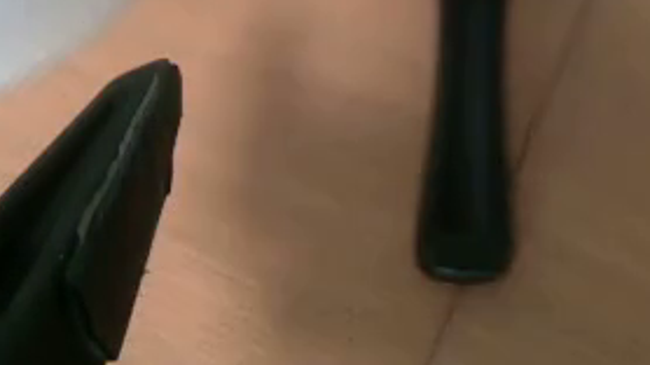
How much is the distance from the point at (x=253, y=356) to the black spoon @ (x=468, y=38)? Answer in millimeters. It comes to 89 mm.
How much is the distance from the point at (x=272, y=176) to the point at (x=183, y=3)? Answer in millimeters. It comes to 56 mm.
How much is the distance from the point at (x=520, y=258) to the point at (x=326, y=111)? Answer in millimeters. It comes to 60 mm.
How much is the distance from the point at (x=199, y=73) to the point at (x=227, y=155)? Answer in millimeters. It comes to 24 mm.
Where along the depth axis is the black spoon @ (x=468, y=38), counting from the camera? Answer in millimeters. The black spoon @ (x=468, y=38) sits about 184 mm away.
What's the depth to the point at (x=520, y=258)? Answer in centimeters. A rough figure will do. Estimated at 18 cm.
